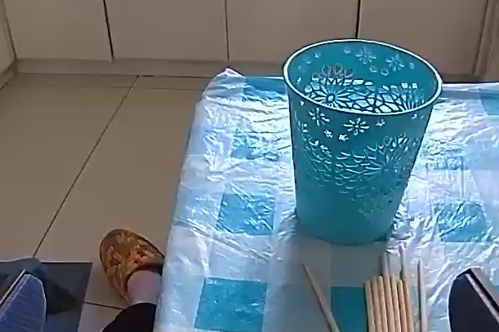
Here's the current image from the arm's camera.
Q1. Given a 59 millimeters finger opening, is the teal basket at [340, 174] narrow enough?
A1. no

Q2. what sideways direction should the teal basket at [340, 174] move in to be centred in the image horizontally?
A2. left

